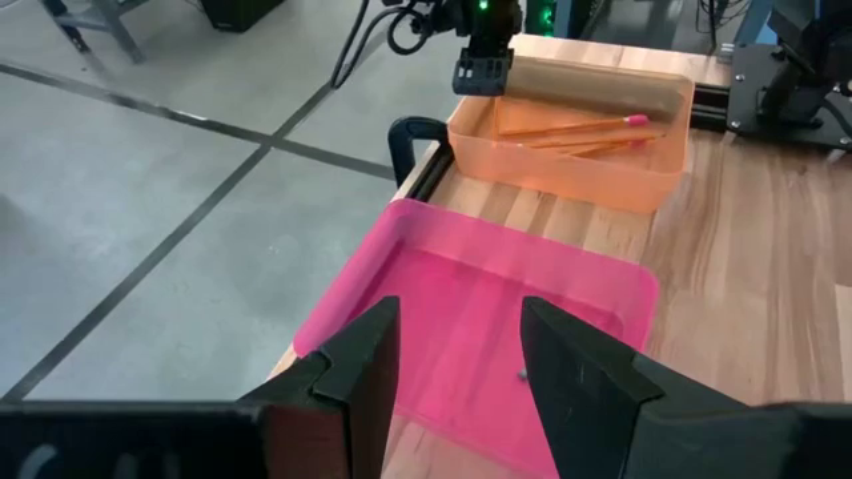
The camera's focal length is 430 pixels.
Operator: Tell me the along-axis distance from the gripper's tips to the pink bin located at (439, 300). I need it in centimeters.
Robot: 29.6
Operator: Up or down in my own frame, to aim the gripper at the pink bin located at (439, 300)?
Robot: down
